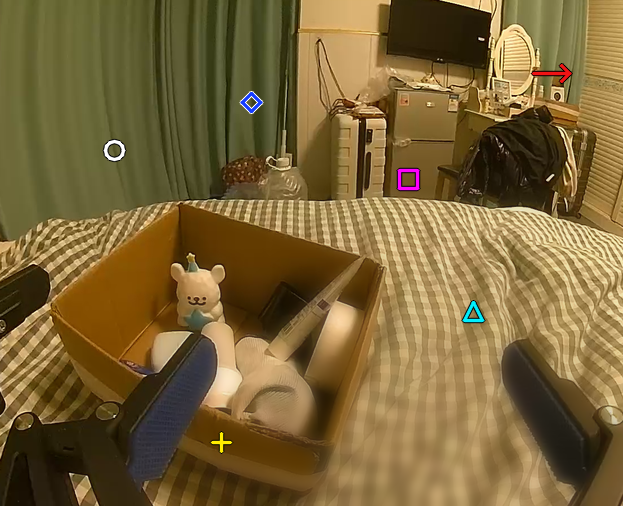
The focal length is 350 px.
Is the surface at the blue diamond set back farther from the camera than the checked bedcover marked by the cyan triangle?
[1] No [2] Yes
2
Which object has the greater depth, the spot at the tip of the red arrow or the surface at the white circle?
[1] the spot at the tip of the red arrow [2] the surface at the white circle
1
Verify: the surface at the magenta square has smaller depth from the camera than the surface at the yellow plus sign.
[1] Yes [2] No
2
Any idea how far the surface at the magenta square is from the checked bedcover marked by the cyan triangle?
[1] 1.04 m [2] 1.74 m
2
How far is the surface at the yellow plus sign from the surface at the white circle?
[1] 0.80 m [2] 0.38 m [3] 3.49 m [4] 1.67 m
4
